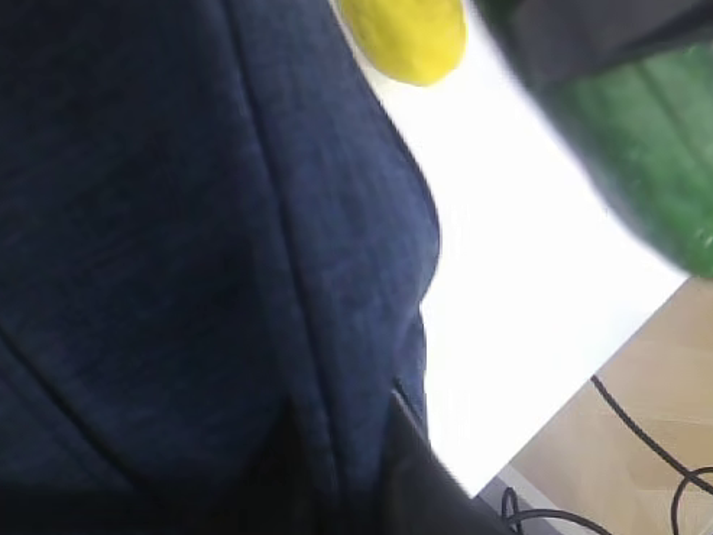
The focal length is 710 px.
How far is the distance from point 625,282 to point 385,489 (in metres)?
0.332

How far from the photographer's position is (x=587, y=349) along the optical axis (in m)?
0.376

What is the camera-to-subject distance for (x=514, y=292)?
35.3cm

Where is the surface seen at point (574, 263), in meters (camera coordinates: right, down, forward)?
(0.112, -0.002, 0.371)

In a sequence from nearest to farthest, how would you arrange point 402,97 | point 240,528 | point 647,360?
point 240,528
point 402,97
point 647,360

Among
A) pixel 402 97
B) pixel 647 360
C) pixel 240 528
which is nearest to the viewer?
pixel 240 528

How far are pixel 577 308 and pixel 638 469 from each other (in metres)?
1.287

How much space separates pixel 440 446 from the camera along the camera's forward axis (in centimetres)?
33.5

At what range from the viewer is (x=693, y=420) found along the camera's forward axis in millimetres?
1570

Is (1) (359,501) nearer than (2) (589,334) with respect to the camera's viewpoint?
Yes

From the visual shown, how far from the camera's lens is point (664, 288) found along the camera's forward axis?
402 millimetres

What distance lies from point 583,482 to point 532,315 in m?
1.202

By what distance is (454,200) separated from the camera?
0.335 metres

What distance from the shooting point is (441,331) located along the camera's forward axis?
334mm

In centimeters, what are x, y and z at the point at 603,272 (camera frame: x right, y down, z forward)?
(12.9, 0.3, 38.0)

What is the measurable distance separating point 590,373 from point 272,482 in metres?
0.321

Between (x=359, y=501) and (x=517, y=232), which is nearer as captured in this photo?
(x=359, y=501)

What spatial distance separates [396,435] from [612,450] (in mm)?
1501

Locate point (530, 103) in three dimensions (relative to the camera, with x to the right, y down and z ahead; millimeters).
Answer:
(85, -81, 354)

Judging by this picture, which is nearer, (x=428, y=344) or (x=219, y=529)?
(x=219, y=529)

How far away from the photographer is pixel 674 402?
1540 millimetres

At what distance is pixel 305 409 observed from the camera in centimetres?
9.1

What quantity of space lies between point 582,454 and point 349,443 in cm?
144.2
